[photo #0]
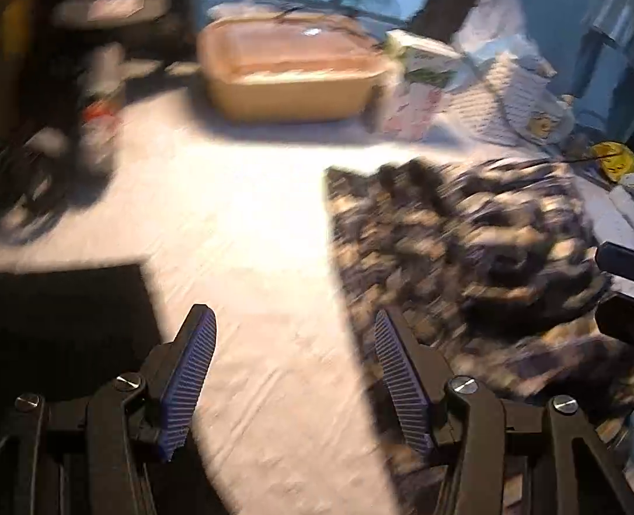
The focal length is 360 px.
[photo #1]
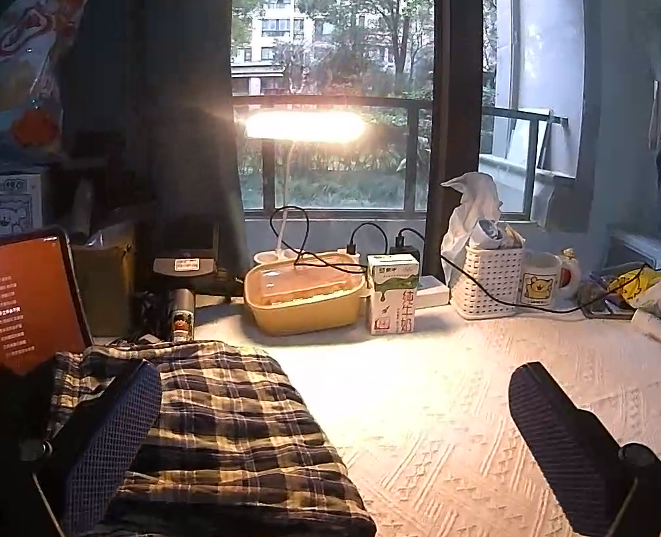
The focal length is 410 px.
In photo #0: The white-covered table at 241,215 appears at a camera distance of 0.234 m.
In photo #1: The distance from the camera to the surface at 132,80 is 0.511 m.
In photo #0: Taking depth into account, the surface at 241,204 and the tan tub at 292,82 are 0.112 m apart.
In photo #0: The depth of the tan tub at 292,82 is 0.264 m.
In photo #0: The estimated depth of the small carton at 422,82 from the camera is 0.310 m.
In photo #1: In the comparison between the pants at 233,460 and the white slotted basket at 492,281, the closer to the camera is the pants.
